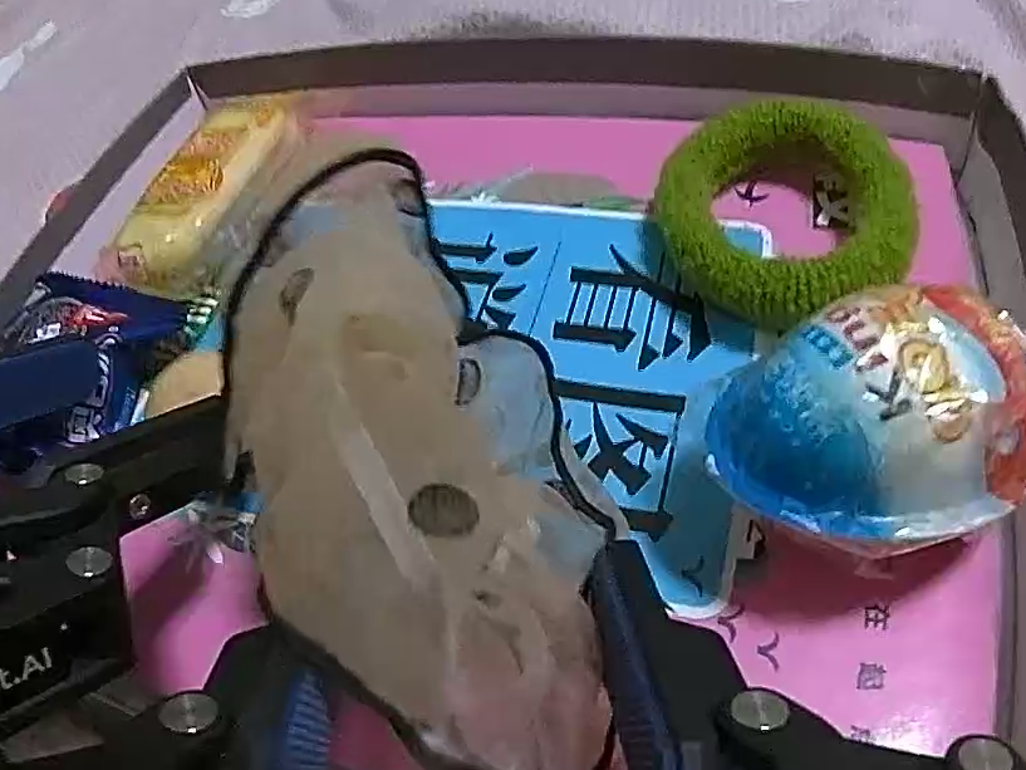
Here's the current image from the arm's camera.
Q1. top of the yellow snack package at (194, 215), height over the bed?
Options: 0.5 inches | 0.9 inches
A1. 0.9 inches

